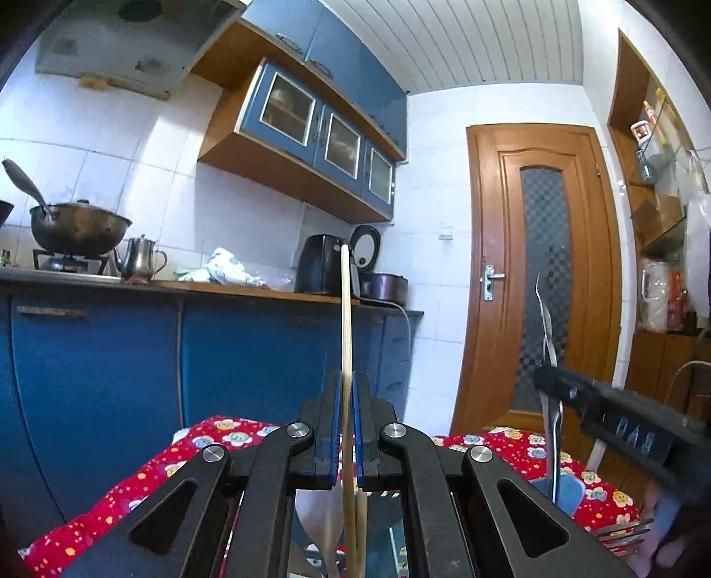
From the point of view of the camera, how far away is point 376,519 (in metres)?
0.112

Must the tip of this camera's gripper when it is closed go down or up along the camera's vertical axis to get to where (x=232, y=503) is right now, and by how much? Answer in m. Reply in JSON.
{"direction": "down", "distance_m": 0.023}

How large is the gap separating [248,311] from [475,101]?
1.859m

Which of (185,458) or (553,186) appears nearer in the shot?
(185,458)

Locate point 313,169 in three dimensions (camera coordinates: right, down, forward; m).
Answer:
(-0.147, -0.553, 1.025)

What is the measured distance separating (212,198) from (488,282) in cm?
133.9

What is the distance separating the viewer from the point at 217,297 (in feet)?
1.783

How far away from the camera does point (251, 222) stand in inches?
45.44

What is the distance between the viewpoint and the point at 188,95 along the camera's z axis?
75.9 cm

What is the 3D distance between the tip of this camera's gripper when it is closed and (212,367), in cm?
51.9

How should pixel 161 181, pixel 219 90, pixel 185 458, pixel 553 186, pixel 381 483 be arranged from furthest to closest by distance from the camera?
pixel 553 186 > pixel 219 90 > pixel 161 181 > pixel 185 458 > pixel 381 483

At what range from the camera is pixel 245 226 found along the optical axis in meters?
1.134

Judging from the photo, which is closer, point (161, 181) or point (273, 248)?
point (161, 181)

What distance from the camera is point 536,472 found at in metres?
0.254

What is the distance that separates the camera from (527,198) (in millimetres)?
1146

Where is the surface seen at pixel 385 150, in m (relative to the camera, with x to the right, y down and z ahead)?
(0.216, -0.931, 1.462)

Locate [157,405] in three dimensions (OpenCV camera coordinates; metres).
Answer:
(-0.389, 0.205, 0.430)

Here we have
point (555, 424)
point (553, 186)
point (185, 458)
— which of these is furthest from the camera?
point (553, 186)

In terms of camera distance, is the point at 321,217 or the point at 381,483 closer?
the point at 381,483

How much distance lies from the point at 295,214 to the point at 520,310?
1.241 m

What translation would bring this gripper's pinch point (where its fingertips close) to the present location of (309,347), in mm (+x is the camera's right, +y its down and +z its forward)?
(-118, 94, 671)

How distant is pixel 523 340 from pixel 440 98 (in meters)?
1.653

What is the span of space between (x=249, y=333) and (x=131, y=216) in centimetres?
66.0

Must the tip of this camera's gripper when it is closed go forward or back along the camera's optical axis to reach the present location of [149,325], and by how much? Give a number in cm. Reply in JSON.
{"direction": "forward", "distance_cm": 29.0}

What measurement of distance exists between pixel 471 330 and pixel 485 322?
0.084 meters

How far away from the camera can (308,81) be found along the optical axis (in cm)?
89.0

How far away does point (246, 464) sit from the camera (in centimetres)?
6.8
